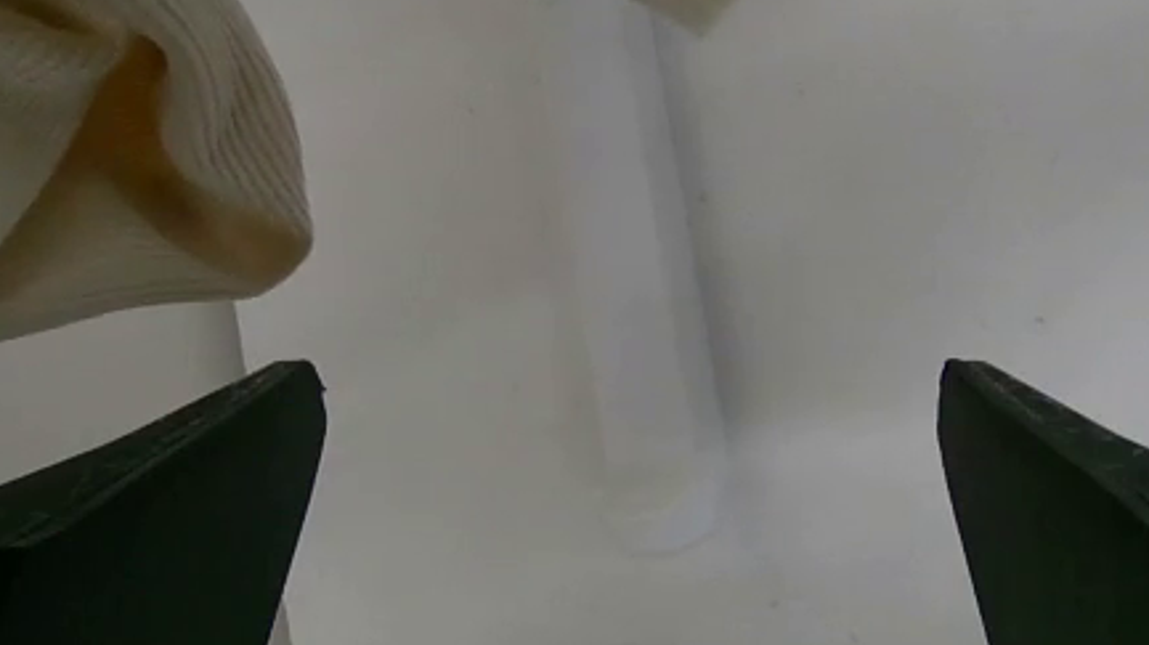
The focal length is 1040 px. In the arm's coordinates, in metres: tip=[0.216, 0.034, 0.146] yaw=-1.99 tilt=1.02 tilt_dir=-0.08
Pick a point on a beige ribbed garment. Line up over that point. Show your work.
Beige ribbed garment: pixel (51, 136)
Where the gripper would land: (888, 350)
Gap right in the image ≈ 0.004 m
Gap up in the image ≈ 0.023 m
Image right, in the arm's axes = (cos(yaw), sin(yaw)) = (cos(-1.99), sin(-1.99)) = (-0.407, -0.913)
Image up, in the arm's axes = (-sin(yaw), cos(yaw)) = (0.913, -0.407)
Move = gap right × image right + gap up × image up = 0.004 × (-0.407, -0.913) + 0.023 × (0.913, -0.407) = (0.019, -0.013) m
New position = tip + move = (0.216, 0.034) + (0.019, -0.013) = (0.235, 0.021) m
Length of the move = √(0.019² + (-0.013)²) = 0.023 m
Lined up before the move (within 0.02 m)? 0.023 ≥ 0.02, so no
